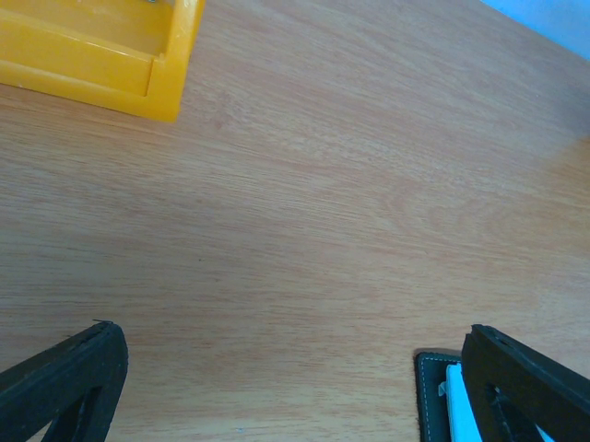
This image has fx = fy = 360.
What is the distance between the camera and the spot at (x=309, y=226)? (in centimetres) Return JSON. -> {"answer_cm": 21.9}
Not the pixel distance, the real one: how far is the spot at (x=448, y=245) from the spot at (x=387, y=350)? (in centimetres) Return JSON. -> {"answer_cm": 10.1}
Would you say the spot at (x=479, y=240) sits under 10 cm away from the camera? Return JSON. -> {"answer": false}
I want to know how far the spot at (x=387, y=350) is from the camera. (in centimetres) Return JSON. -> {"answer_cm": 20.8}
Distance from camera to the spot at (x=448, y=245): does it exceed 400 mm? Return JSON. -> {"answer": false}
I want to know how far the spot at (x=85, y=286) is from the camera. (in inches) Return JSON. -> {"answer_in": 6.1}
